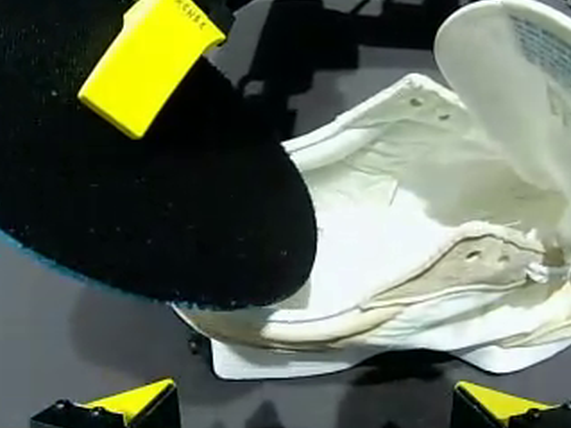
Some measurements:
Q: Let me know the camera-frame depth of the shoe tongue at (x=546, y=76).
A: 82 millimeters from the camera.
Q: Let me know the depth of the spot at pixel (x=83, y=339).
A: 224 millimeters from the camera.
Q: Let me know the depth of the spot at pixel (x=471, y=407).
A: 85 millimeters from the camera.
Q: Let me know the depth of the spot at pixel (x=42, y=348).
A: 225 millimeters from the camera.
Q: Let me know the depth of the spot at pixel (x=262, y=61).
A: 346 millimeters from the camera.
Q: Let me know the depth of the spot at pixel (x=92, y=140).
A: 82 millimeters from the camera.
